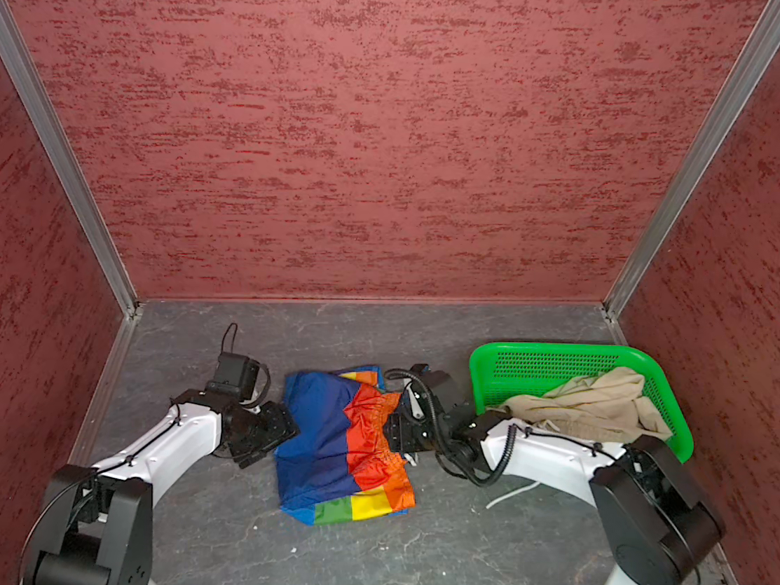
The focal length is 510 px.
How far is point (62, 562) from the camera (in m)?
0.46
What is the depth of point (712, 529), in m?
0.49
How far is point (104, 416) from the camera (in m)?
1.04
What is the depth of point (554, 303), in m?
1.27
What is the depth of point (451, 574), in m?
0.84
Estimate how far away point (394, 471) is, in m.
0.91
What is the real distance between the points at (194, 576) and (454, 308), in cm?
80.3
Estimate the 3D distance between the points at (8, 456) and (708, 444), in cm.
124.9
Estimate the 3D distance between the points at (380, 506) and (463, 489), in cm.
16.6
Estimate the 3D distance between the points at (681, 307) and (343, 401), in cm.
71.9
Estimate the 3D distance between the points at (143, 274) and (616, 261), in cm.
111.8
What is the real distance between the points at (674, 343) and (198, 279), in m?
1.07
